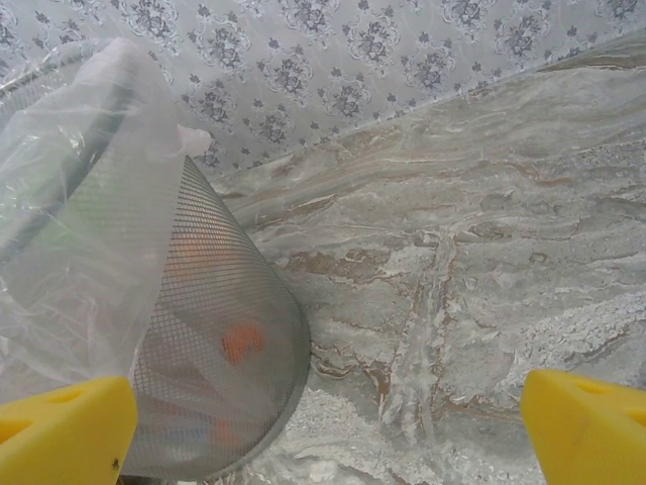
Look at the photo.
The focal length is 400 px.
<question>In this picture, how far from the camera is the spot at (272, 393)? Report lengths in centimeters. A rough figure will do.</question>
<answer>Roughly 32 cm</answer>
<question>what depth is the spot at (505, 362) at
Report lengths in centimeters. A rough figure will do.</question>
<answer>Roughly 31 cm</answer>
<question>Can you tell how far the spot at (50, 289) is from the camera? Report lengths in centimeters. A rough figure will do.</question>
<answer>Roughly 13 cm</answer>
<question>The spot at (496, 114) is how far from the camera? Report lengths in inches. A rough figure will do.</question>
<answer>Roughly 19 in</answer>
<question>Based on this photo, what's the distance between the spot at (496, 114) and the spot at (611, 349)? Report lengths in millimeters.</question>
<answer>Roughly 298 mm</answer>
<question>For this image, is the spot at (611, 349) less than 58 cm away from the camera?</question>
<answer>Yes</answer>
